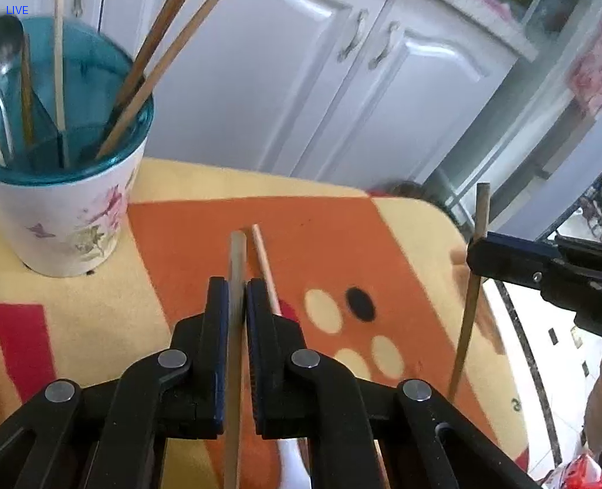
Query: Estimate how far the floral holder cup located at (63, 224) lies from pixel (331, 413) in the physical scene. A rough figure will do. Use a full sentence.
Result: As the crow flies, pixel (331, 413) to the floral holder cup located at (63, 224) is 0.16m.
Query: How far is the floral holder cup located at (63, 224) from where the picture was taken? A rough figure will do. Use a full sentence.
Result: From where the picture was taken, the floral holder cup located at (63, 224) is about 0.16m away.
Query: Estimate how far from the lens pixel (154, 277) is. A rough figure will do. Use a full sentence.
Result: From where the picture was taken, pixel (154, 277) is about 0.25m away.
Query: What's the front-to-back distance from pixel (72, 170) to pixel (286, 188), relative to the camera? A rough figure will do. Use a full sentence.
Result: The depth of pixel (286, 188) minus the depth of pixel (72, 170) comes out to 0.22m.
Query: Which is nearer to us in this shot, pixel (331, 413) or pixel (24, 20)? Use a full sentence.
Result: Pixel (331, 413) and pixel (24, 20) differ in depth, and the closer of them is pixel (331, 413).
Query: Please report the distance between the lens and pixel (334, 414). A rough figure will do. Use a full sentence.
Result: Pixel (334, 414) has a depth from the camera of 0.07m.
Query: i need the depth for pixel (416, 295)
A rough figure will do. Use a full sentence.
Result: Relative to the camera, pixel (416, 295) sits at a depth of 0.36m.
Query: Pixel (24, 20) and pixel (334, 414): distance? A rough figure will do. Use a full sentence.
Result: The distance from pixel (24, 20) to pixel (334, 414) is 0.25m.
